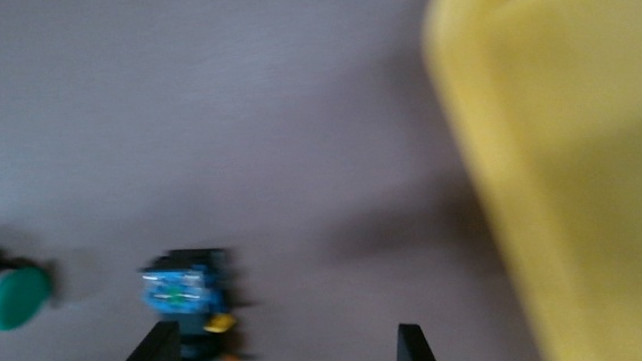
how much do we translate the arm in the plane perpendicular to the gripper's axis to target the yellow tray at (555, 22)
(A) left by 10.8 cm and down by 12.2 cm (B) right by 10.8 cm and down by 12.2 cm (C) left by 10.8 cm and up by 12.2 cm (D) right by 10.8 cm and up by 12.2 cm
(D)
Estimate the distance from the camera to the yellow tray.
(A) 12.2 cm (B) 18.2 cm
(B)
